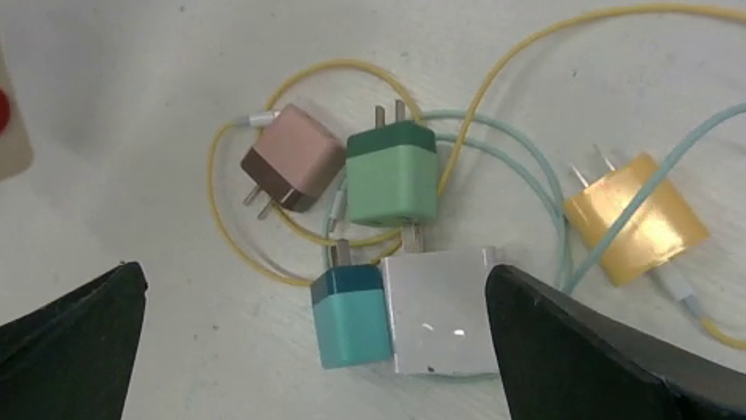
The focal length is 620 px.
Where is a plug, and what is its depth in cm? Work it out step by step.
Location: (390, 157)
Endpoints: (391, 125), (391, 225)
Size in pixels = 225 - 125 = 100 px
True size ≈ 4.7 cm
Depth = focal length × true size / size in pixels = 620 × 4.7 / 100 = 29.1 cm
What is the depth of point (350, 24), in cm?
34.7
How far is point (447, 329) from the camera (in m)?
0.28
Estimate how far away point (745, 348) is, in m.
0.25
